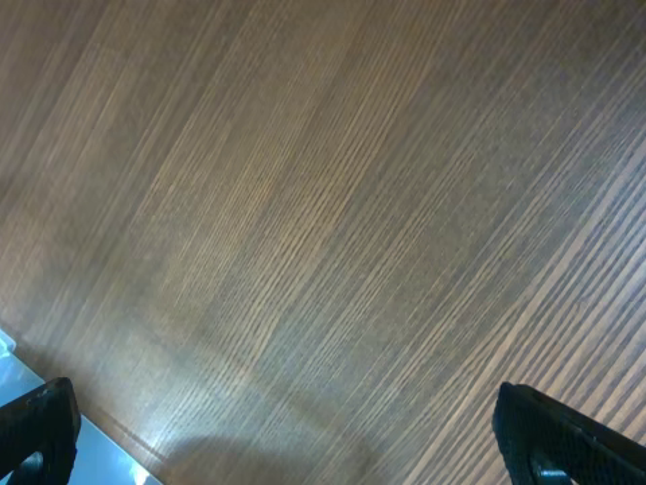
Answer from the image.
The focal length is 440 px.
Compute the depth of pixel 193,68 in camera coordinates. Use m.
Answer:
0.311
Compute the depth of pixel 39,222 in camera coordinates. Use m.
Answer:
0.348
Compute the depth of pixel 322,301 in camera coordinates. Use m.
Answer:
0.285
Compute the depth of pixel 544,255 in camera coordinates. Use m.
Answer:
0.253
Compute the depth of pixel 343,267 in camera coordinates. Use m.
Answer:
0.282
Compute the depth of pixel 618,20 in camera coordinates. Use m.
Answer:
0.244
